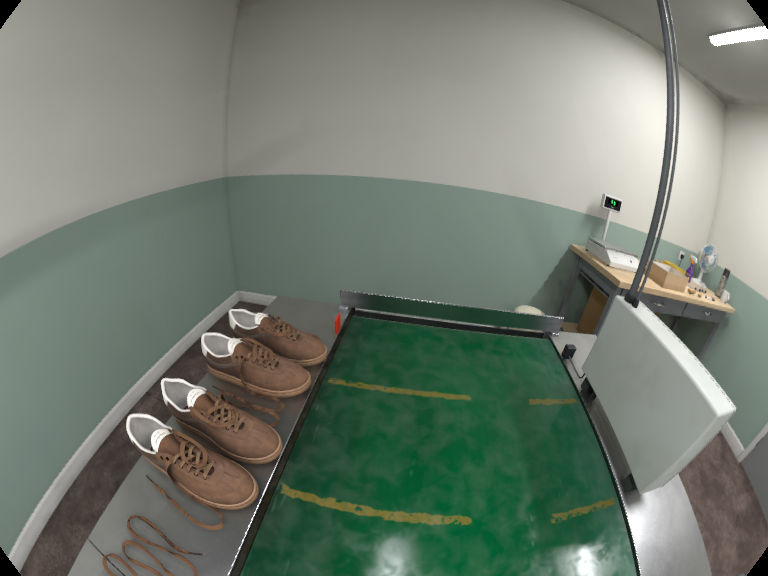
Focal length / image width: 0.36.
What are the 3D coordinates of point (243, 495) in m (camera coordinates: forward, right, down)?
(0.307, -0.216, 0.319)

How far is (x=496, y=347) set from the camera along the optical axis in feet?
2.538

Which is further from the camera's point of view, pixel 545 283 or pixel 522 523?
pixel 545 283

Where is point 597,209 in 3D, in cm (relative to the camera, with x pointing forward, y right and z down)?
(153.3, 152.8, -56.2)

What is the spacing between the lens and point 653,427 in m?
0.298

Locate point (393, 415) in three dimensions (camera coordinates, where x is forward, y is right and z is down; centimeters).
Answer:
(54.4, 2.0, 26.8)

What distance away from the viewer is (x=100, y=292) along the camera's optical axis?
901 millimetres

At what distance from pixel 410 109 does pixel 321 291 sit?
1.470 meters

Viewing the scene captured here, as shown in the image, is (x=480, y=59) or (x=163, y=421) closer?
(x=163, y=421)

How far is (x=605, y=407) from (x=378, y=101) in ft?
6.101

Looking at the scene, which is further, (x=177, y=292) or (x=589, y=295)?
(x=589, y=295)

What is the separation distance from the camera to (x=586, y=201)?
5.019ft

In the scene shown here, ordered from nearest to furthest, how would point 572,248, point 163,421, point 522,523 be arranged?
point 522,523 < point 163,421 < point 572,248

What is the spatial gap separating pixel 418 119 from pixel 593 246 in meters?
1.395

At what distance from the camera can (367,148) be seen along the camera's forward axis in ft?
5.364

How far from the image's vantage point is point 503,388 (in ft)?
2.041

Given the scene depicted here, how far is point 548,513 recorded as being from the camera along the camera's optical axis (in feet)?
1.050

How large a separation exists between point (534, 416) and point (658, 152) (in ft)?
7.572

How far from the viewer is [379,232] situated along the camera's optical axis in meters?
1.876

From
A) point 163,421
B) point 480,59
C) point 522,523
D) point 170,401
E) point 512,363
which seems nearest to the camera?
point 522,523

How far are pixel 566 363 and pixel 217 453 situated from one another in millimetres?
898

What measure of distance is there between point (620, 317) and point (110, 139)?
6.888 feet

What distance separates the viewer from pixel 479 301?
1991 millimetres
